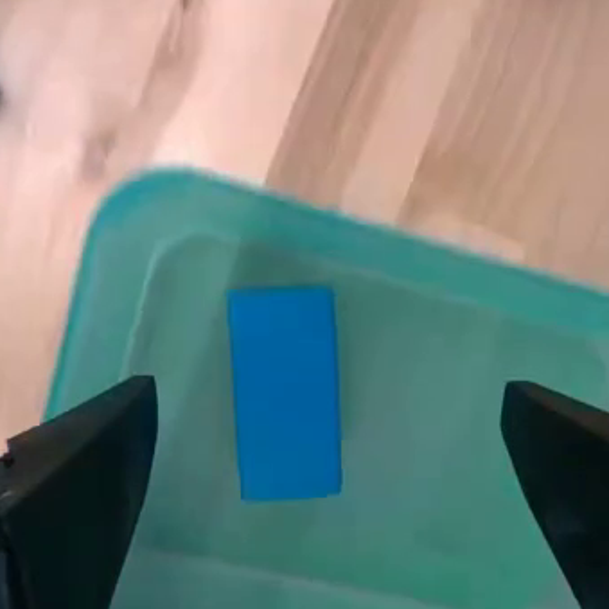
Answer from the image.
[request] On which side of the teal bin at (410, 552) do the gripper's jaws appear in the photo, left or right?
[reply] Left.
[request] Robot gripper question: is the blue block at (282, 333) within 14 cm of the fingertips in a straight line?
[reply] Yep.
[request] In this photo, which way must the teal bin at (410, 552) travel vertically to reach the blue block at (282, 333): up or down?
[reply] Up.
